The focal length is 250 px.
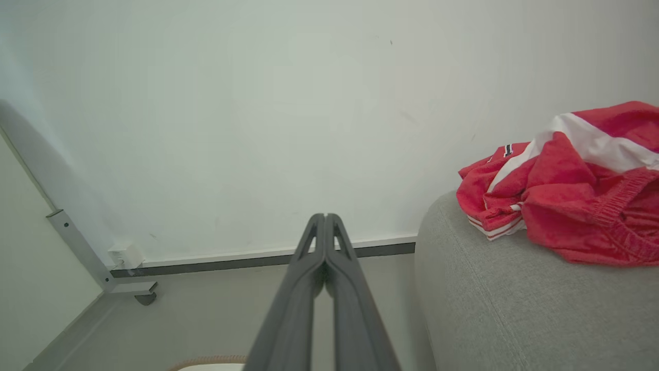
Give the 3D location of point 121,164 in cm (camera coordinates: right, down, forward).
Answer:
(-63.8, -12.6, 76.4)

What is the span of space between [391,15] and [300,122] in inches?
11.98

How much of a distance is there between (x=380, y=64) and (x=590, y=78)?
473 mm

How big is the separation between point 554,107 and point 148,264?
4.429 feet

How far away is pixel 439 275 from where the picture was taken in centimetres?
35.9

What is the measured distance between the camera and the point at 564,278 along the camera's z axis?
23.6cm

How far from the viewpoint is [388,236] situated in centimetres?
79.3

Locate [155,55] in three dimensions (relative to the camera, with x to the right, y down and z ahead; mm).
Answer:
(-424, -365, 604)

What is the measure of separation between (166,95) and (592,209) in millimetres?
842

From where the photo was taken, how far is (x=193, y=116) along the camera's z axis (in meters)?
0.671

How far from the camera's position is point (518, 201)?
0.301 m

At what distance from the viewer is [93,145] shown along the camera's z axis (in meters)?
0.743

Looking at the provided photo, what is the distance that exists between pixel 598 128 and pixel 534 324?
0.705ft

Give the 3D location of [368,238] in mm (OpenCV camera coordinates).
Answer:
(127, 108, 807)

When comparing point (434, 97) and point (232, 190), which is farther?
point (232, 190)

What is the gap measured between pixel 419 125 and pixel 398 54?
0.169 meters

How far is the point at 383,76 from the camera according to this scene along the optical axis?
0.580 metres

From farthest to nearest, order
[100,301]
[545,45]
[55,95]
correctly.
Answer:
1. [100,301]
2. [55,95]
3. [545,45]

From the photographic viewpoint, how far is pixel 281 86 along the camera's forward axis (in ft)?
2.012

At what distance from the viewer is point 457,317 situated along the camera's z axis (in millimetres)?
296

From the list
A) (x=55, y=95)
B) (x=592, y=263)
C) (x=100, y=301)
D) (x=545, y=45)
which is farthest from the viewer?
(x=100, y=301)

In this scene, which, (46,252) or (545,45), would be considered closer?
(545,45)

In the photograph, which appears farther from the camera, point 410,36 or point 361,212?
point 361,212
